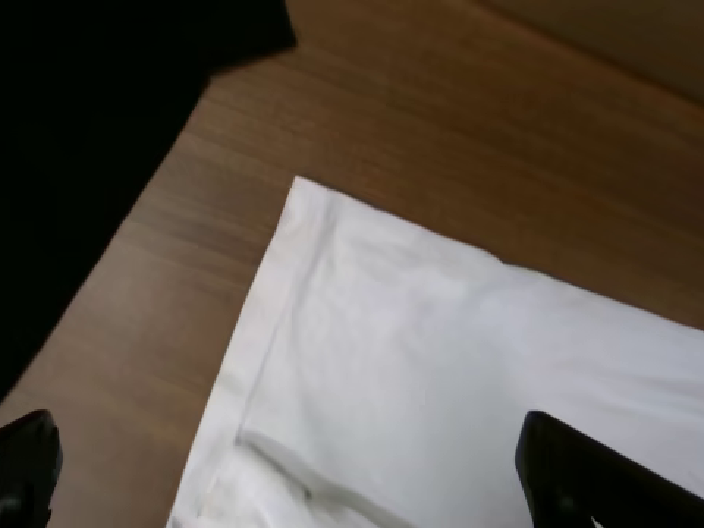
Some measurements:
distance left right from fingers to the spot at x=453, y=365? Right 0.108 metres.
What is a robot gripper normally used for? It is used to grasp and move objects.
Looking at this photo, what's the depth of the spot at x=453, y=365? Approximately 0.317 metres.
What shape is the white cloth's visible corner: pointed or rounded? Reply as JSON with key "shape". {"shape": "pointed"}
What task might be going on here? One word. Folding
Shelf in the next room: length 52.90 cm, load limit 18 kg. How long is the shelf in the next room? 52.90 cm
